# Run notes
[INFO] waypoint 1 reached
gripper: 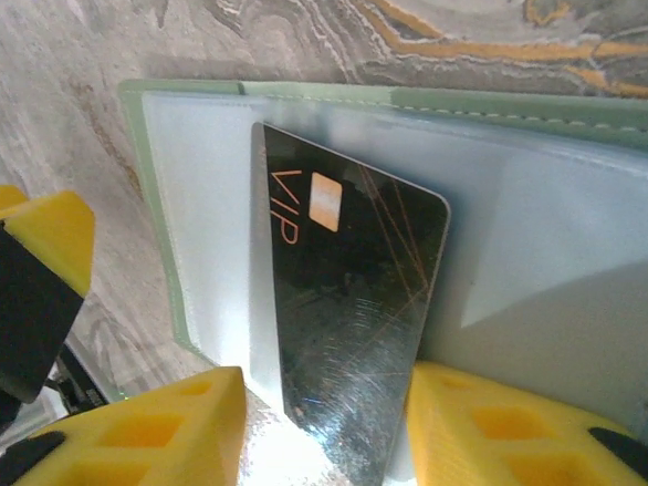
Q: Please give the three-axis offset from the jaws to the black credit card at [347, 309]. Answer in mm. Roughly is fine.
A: Right 5 millimeters / up 11 millimeters / forward 11 millimeters
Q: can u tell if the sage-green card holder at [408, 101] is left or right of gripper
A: Right
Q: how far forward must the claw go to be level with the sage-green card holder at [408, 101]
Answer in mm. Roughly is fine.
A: 14 millimeters
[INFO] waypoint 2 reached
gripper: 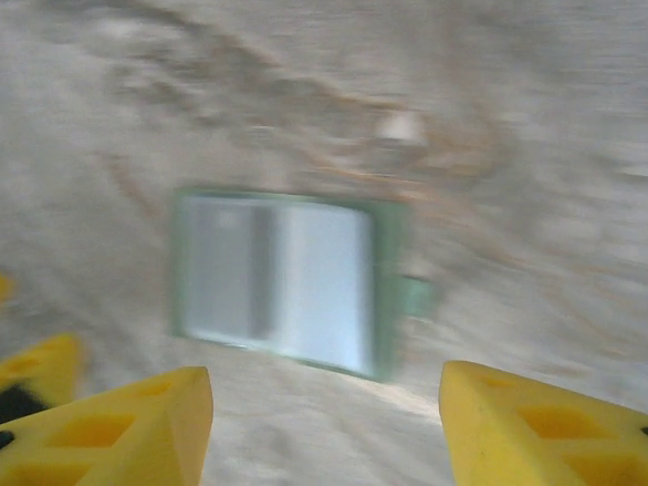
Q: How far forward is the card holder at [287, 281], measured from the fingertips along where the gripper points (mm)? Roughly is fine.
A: 158 millimeters
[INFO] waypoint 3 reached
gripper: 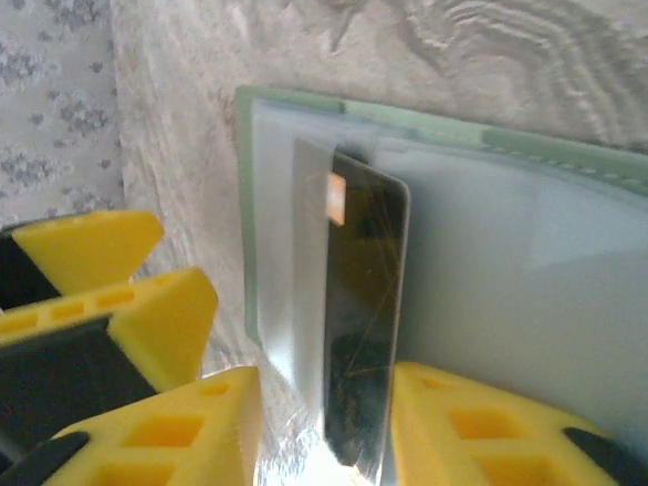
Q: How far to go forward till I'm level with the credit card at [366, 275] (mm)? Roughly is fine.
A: 20 millimeters
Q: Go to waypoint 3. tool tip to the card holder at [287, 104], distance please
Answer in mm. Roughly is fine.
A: 89 millimeters
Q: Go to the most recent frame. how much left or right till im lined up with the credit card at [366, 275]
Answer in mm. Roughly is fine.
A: Right 10 millimeters
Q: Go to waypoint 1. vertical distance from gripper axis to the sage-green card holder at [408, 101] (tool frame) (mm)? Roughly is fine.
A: Up 58 millimeters
